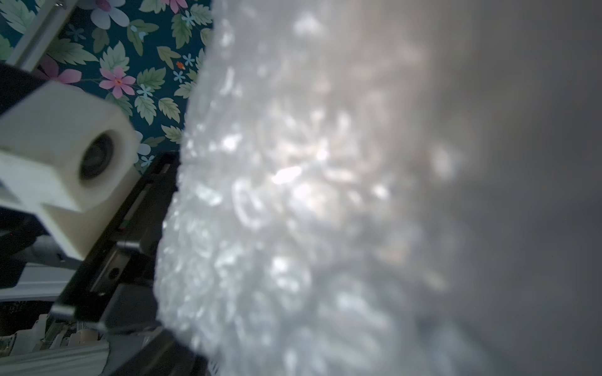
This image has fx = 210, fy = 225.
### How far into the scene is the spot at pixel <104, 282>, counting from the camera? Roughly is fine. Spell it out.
Eleven centimetres

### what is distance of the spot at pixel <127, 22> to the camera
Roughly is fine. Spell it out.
Forty-nine centimetres

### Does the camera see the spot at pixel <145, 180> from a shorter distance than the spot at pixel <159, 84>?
Yep

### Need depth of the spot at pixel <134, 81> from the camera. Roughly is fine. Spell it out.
Fifty-four centimetres

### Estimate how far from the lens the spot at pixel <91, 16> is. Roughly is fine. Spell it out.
Forty-five centimetres

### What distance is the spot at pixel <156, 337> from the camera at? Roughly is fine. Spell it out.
Seven centimetres

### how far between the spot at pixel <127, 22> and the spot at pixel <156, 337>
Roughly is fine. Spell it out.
Sixty-nine centimetres

